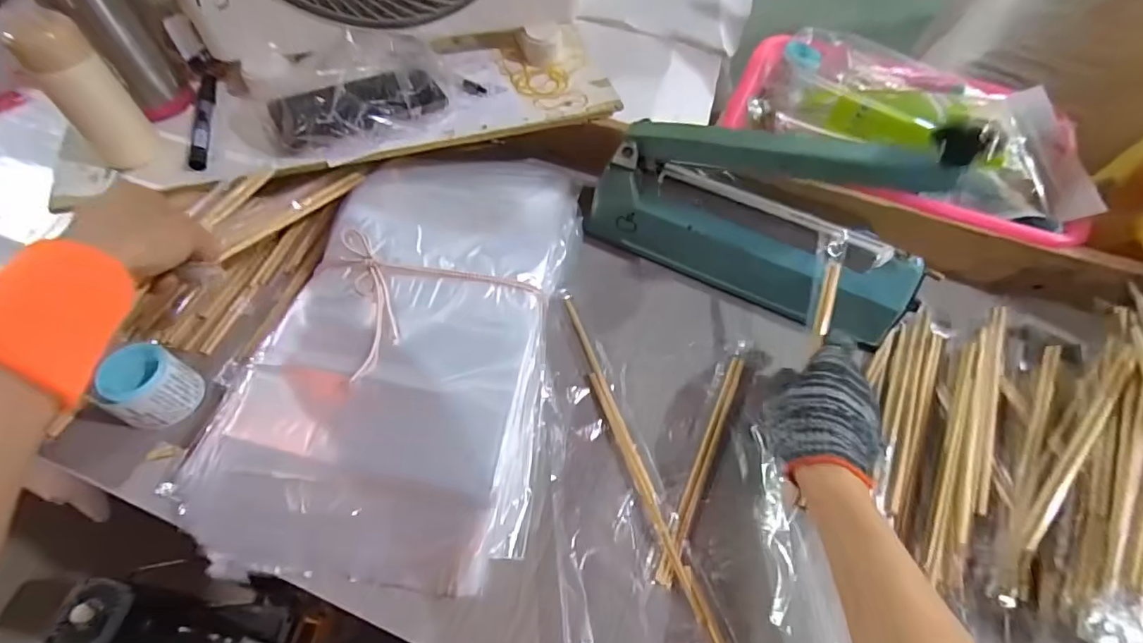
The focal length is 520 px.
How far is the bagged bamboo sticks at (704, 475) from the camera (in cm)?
43.1
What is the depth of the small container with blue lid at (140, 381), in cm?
41.6
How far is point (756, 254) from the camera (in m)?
0.423
